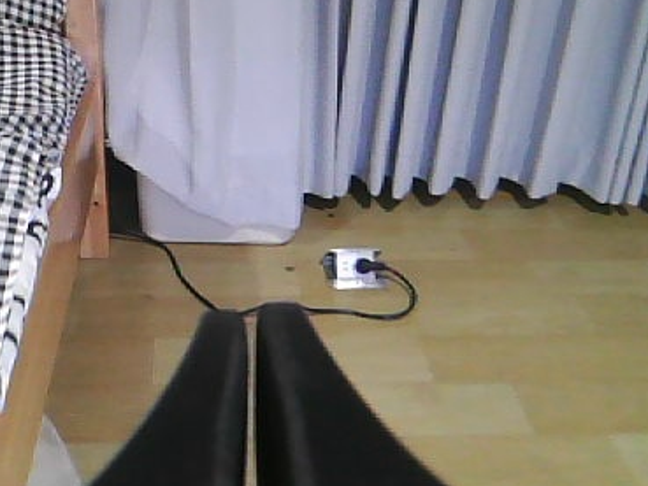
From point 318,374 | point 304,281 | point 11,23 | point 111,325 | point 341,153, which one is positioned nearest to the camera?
point 318,374

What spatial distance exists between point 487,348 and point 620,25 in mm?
788

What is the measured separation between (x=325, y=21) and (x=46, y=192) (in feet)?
3.04

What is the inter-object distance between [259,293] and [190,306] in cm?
14.2

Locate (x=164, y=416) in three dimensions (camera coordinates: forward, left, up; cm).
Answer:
(9.0, 1.6, -1.8)

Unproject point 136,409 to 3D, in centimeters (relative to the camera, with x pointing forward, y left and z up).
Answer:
(144.8, 30.9, -27.3)

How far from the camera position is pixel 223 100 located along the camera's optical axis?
5.557 feet

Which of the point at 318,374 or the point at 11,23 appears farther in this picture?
the point at 11,23

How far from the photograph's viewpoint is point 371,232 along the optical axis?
1.98m

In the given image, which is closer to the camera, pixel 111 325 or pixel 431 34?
pixel 111 325

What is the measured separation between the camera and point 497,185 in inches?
86.97

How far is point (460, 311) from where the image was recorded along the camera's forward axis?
175.9cm

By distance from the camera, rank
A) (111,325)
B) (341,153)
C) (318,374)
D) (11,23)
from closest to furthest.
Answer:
(318,374) → (11,23) → (111,325) → (341,153)

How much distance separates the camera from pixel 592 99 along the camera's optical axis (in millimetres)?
2008

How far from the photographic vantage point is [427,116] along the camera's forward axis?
6.492 feet

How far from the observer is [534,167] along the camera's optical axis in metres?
2.07

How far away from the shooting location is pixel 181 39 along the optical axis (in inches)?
63.66

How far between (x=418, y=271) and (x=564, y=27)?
0.62 meters

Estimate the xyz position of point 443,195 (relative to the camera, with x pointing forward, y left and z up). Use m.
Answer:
(2.148, -0.289, 0.117)

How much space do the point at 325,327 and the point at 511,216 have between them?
63.9cm

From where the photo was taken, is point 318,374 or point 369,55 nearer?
point 318,374

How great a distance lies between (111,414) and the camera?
1.43 meters

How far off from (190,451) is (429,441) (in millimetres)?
1419
